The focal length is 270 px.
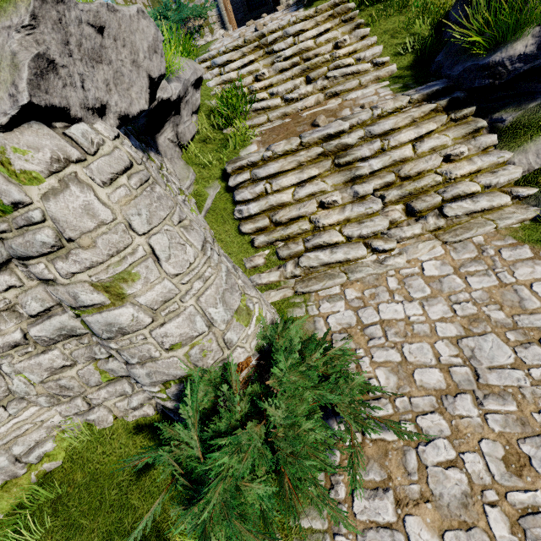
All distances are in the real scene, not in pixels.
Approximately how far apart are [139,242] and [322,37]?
770 centimetres

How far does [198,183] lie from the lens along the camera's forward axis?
585 centimetres

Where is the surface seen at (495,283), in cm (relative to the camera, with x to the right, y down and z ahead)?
(320, 19, 385)

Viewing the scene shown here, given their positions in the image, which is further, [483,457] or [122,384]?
[122,384]

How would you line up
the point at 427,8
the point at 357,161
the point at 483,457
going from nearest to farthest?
the point at 483,457, the point at 357,161, the point at 427,8

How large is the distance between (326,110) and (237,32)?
5652 millimetres

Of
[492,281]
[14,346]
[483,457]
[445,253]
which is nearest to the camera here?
[483,457]

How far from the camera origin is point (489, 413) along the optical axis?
2.87 meters

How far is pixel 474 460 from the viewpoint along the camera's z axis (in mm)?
2623

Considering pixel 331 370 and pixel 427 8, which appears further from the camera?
pixel 427 8

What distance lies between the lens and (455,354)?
3.38 metres

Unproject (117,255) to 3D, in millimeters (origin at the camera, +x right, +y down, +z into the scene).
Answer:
(-1439, -139, 2537)

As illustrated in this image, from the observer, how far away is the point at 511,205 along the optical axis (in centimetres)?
450

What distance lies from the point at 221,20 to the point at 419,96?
29.0 feet

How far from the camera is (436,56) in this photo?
6.17m

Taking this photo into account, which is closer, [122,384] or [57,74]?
[57,74]

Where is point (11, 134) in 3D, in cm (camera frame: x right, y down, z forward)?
(-206, -108, 215)

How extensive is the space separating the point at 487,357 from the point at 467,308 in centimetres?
72

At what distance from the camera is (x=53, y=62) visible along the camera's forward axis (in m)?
2.23

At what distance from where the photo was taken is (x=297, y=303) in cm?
455

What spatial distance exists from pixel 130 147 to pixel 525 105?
21.1 feet

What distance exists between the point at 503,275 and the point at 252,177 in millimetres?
4515

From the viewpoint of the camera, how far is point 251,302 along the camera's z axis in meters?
3.57
